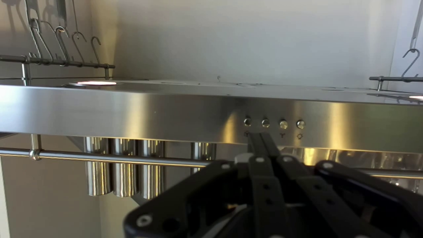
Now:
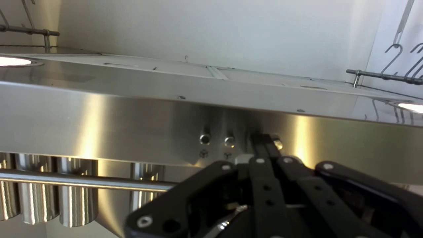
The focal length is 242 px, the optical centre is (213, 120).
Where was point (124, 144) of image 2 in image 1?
[190, 128]
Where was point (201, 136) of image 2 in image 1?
[245, 119]
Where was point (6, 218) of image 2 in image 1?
[102, 193]
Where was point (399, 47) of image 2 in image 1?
[416, 51]
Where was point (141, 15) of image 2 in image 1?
[179, 46]
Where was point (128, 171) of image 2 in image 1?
[189, 154]
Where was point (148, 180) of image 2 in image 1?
[205, 159]
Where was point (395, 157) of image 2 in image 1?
[398, 130]
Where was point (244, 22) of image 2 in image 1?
[268, 44]
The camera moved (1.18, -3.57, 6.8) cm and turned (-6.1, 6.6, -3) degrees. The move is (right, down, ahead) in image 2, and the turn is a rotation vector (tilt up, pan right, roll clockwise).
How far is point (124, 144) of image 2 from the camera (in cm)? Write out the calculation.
Match in image 1: (190, 128)
Lens distortion: small
With the camera's turn undone = (190, 128) rotated by (6.1, -6.6, 3) degrees = (162, 100)
Parallax in y = 100 - 144 = -44 px
Pixels from centre = 100 - 120 = -20 px
Depth = (focal length * move down - pixels from centre * move ahead) / parallax = (242 * (-3.57) - (-20) * 6.8) / (-44) = (-863.94 - (-136)) / (-44) = -727.94 / (-44) = 16.5 cm
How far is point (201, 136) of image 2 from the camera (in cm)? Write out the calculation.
Match in image 1: (245, 119)
Lens distortion: small
With the camera's turn undone = (245, 119) rotated by (6.1, -6.6, 3) degrees = (218, 94)
Parallax in y = 94 - 136 = -42 px
Pixels from centre = 94 - 120 = -26 px
Depth = (focal length * move down - pixels from centre * move ahead) / parallax = (242 * (-3.57) - (-26) * 6.8) / (-42) = (-863.94 - (-176.8)) / (-42) = -687.14 / (-42) = 16.4 cm
